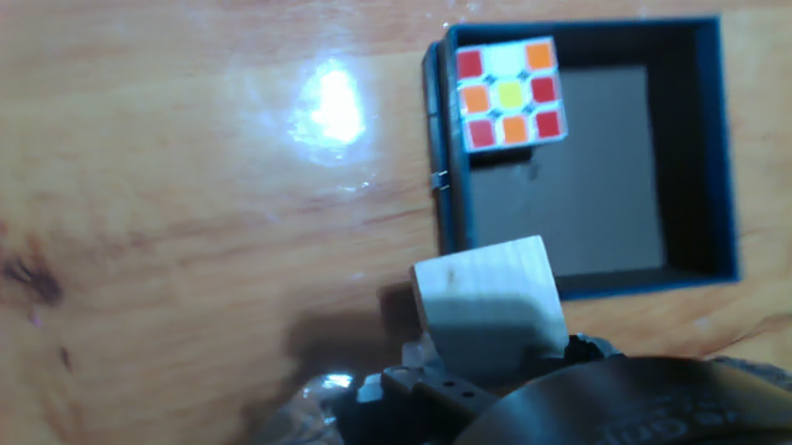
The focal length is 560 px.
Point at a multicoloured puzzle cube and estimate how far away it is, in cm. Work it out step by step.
Location: (507, 72)
Edges: (503, 43), (516, 146)
Apparent size = sqrt((516 - 503)^2 + (146 - 43)^2) = 104 px
Real size: about 5.5 cm
Distance from the camera = focal length * real size / apparent size = 560 * 5.5 / 104 = 29.6 cm
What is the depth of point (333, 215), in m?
0.35
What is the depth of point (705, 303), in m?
0.39
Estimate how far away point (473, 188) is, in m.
0.36
